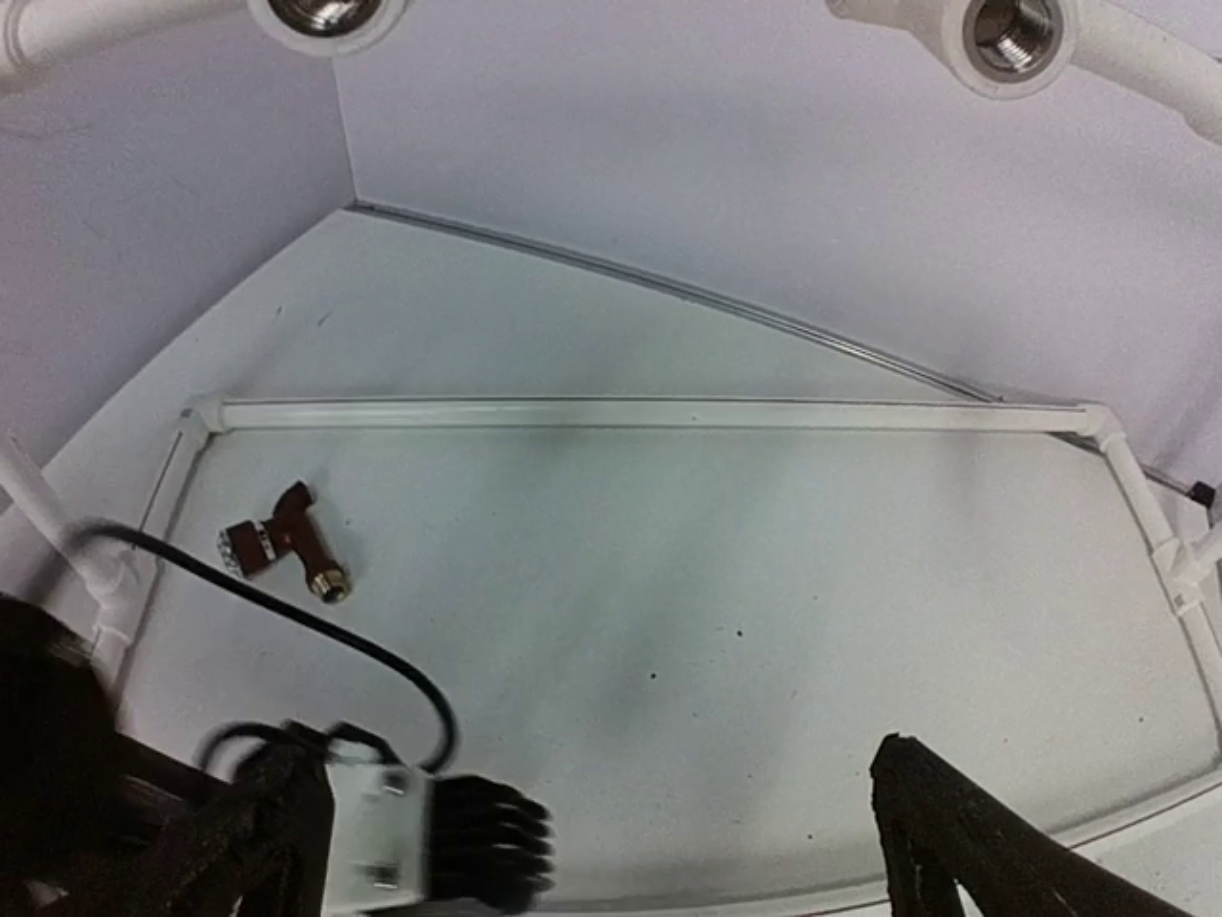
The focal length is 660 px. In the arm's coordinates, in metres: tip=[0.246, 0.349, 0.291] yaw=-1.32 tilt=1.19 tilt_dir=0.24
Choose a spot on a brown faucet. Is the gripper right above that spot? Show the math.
Brown faucet: pixel (252, 545)
Where the gripper would land: (596, 898)
Offset right in the picture ≈ -0.241 m
Offset up in the picture ≈ 0.210 m
Picture right, in the arm's axes = (cos(yaw), sin(yaw)) = (cos(-1.32), sin(-1.32)) = (0.248, -0.969)
Picture up, in the arm's axes = (-sin(yaw), cos(yaw)) = (0.969, 0.248)
Move = offset right × picture right + offset up × picture up = -0.241 × (0.248, -0.969) + 0.210 × (0.969, 0.248) = (0.144, 0.286) m
New position = tip + move = (0.246, 0.349) + (0.144, 0.286) = (0.390, 0.635) m
Distance to move = √(0.144² + 0.286²) = 0.320 m
Lined up (within 0.02 m)? 0.320 ≥ 0.02, so no
